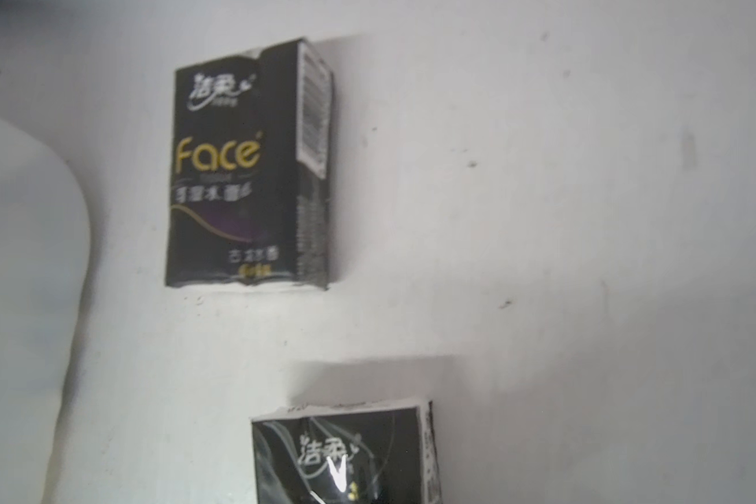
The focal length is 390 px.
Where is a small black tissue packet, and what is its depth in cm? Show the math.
Pixel: (254, 103)
Edge pixels: (246, 286), (252, 51)
Apparent size = √((252 − 246)² + (286 − 51)²) = 235 px
Physical size ≈ 6.1 cm
Depth = focal length × physical size / apparent size = 390 × 6.1 / 235 = 10.1 cm
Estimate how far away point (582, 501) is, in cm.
9.8
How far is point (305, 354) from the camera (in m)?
0.119
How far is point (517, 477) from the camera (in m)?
0.102
